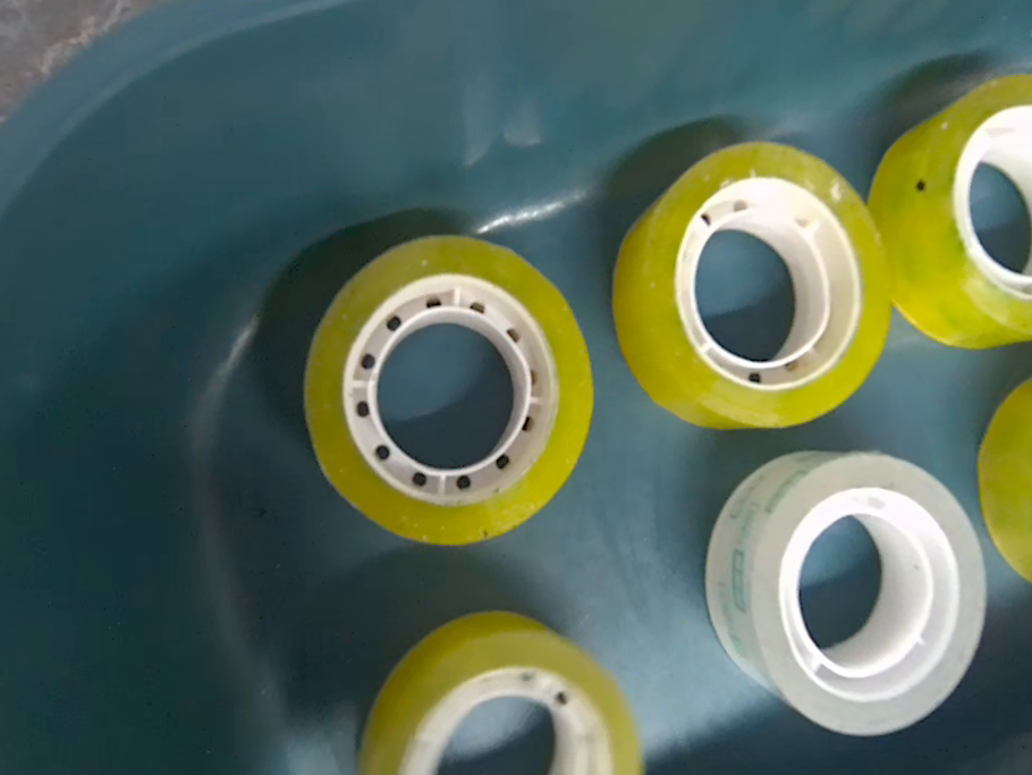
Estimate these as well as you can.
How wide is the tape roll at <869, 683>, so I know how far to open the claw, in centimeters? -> Around 5.0 cm across.
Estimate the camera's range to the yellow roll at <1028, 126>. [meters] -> That's 0.151 m.
